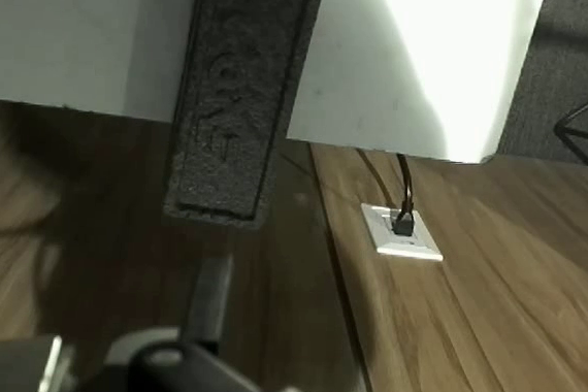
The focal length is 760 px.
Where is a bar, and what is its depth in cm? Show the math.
Position in the image: (245, 83)
Endpoints: (182, 73), (295, 96)
Size in the image = √((295 − 182)² + (96 − 73)²) = 115 px
Physical size ≈ 5.1 cm
Depth = focal length × physical size ÷ size in the image = 760 × 5.1 ÷ 115 = 33.7 cm
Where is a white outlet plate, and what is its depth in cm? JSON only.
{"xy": [413, 247], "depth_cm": 99.3}
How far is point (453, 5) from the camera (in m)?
0.349
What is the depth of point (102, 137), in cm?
117.5
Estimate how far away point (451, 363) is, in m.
0.739
